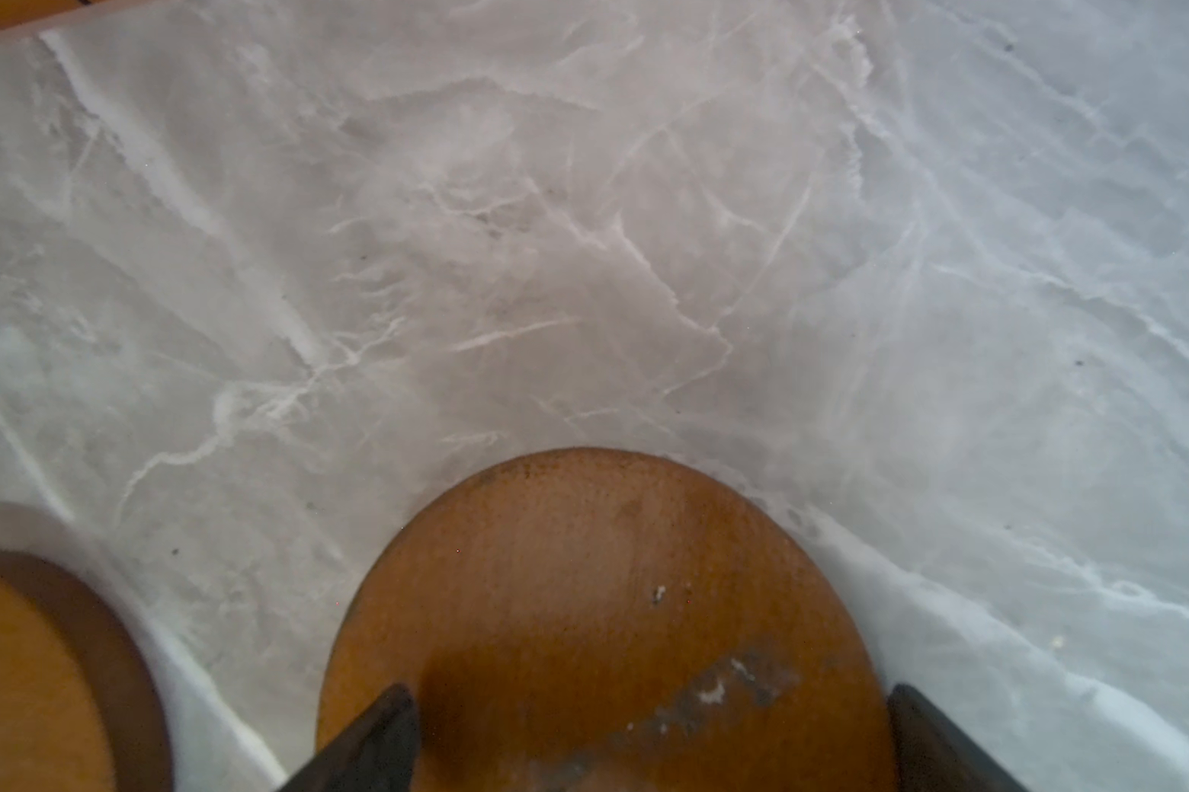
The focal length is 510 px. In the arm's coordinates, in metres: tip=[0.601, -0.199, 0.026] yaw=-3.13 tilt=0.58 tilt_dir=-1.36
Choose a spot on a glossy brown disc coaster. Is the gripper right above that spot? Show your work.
Glossy brown disc coaster: at (621, 644)
Where the gripper would land: (647, 720)
Gap right in the image ≈ -0.004 m
Gap up in the image ≈ 0.014 m
Image right, in the arm's axes = (cos(yaw), sin(yaw)) = (cos(-3.13), sin(-3.13)) = (-1.000, -0.012)
Image up, in the arm's axes = (-sin(yaw), cos(yaw)) = (0.012, -1.000)
Move = gap right * image right + gap up * image up = -0.004 * (-1.000, -0.012) + 0.014 * (0.012, -1.000) = (0.004, -0.014) m
Goal = tip + move = (0.601, -0.199) + (0.004, -0.014) = (0.605, -0.213) m
Distance to move = sqrt(0.004^2 + (-0.014)^2) = 0.015 m
Lined up (within 0.02 m)? 0.015 < 0.02, so yes
